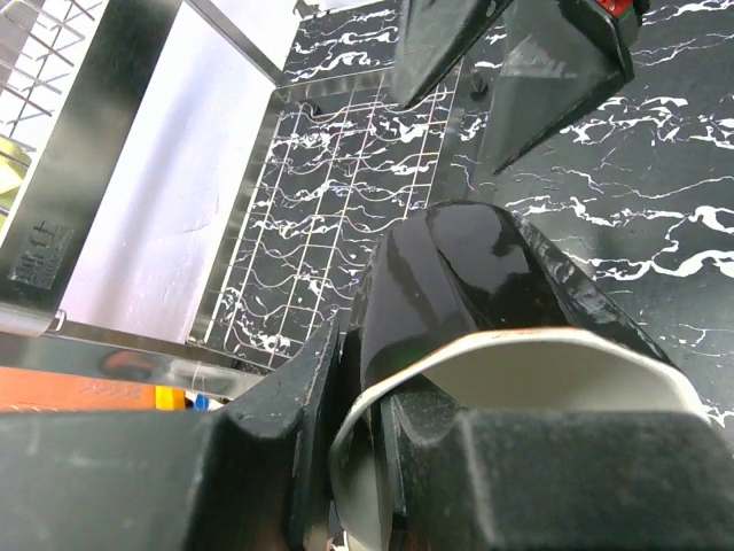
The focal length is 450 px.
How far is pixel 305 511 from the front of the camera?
2.69 inches

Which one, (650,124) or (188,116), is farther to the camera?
(188,116)

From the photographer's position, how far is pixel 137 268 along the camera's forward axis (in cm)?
62.5

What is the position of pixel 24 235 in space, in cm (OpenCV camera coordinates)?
(-13.9, -1.8, 18.5)

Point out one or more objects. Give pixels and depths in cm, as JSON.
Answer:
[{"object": "steel cup", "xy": [482, 276], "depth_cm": 11.0}]

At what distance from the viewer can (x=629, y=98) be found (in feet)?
1.436

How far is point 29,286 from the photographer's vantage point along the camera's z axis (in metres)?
0.190

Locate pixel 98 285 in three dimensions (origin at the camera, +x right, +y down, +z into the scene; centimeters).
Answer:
(-34.4, 0.9, 58.9)

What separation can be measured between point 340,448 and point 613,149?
1.462ft

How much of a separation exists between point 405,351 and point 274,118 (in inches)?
24.65

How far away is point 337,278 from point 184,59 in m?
0.405

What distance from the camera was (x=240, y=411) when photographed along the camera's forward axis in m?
0.076

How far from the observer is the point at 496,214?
14.3 centimetres

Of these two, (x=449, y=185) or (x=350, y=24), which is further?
(x=350, y=24)

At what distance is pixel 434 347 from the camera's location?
0.305 feet

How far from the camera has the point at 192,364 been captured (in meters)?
0.298

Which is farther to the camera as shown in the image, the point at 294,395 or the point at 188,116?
the point at 188,116

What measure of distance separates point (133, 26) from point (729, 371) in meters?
0.447
